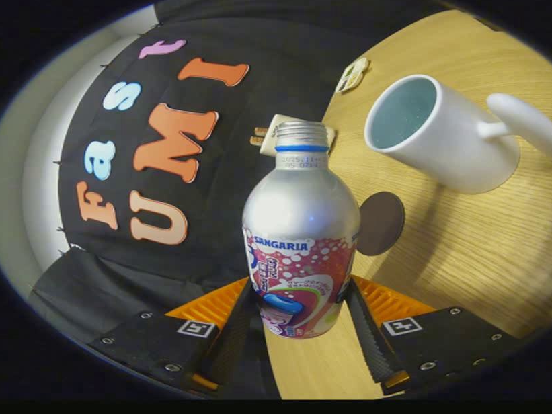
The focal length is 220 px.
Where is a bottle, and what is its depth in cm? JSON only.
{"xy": [301, 234], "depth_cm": 9.3}
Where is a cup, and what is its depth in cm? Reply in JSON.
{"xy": [436, 130], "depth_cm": 7.6}
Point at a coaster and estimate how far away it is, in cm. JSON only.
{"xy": [380, 223], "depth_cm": 20.2}
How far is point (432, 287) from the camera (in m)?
0.119
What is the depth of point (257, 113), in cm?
63.7
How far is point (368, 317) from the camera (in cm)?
8.4
